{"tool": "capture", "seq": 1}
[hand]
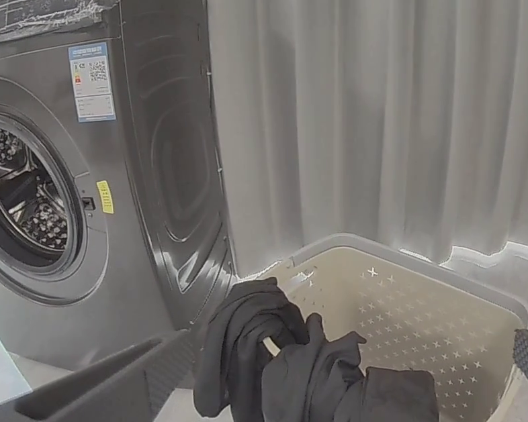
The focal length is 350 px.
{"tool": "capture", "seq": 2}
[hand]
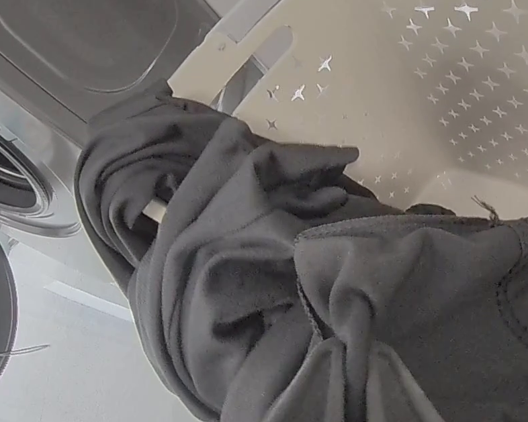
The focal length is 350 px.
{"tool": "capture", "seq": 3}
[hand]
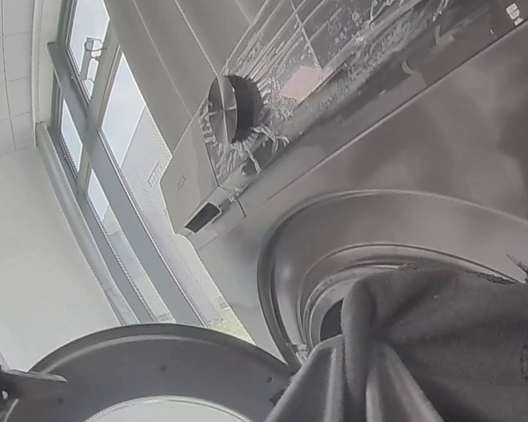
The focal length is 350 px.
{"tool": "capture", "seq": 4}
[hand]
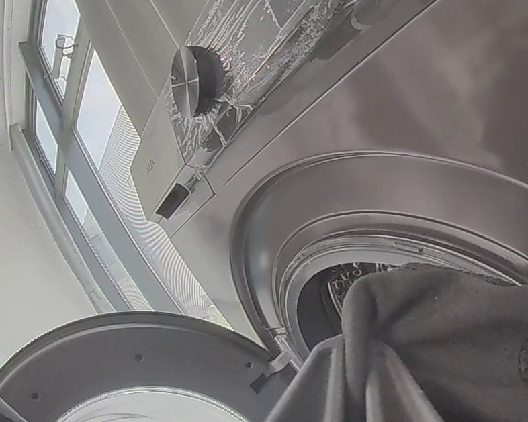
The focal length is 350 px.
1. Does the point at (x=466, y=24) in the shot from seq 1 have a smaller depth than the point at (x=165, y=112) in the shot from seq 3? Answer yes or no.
yes
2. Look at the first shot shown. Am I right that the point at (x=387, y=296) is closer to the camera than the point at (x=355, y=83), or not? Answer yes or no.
yes
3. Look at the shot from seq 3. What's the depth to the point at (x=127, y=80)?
about 2055 mm
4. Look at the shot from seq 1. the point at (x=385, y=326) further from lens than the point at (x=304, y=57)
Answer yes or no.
no
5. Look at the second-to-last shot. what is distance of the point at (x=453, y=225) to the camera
about 193 mm
